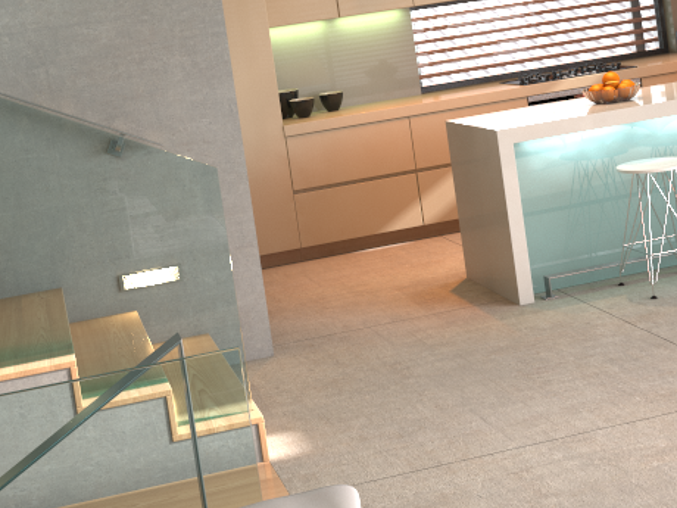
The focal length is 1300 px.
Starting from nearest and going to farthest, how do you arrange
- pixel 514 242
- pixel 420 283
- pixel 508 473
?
pixel 508 473 < pixel 514 242 < pixel 420 283

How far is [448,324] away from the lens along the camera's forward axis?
6543mm

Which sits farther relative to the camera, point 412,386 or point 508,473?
point 412,386

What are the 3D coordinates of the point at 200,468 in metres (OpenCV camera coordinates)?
(-0.29, 0.45, 2.83)

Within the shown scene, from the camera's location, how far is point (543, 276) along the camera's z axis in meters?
6.78

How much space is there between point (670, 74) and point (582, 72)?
0.60m

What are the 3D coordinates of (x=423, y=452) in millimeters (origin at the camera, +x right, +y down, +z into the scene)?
(306, 712, 4877)

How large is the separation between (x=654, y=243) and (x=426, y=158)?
201cm

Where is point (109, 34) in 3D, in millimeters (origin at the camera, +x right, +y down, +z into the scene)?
(-1072, -1021, 5992)

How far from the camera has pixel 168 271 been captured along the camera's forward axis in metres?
4.90

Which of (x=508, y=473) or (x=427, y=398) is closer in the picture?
(x=508, y=473)

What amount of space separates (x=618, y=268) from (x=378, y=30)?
9.41 feet

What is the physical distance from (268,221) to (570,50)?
277 cm

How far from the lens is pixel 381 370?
19.5ft

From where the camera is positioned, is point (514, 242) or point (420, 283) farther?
point (420, 283)

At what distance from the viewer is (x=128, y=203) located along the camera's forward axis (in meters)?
4.82

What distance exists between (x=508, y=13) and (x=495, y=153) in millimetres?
3082

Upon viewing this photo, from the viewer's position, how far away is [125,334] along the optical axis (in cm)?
490

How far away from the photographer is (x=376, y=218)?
859 cm

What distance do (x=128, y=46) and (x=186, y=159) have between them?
1395mm

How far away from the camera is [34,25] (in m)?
5.90

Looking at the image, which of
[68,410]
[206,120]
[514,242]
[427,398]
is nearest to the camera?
[68,410]

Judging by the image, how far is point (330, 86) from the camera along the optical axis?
9.00 metres
